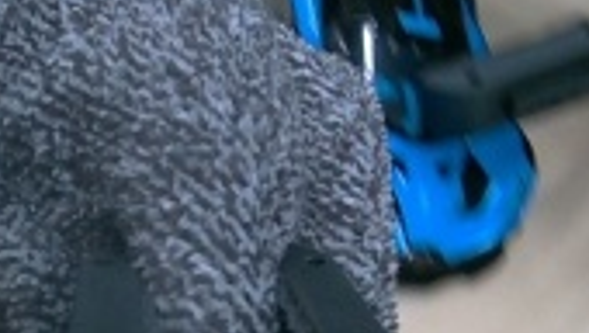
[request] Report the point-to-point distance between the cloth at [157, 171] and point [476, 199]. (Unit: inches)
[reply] Approx. 6 inches
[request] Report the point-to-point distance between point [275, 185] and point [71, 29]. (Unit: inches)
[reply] Approx. 1 inch
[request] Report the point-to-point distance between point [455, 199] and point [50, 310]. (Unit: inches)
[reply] Approx. 6 inches
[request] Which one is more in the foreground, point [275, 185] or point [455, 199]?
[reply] Point [275, 185]
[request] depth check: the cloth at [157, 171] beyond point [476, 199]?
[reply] No
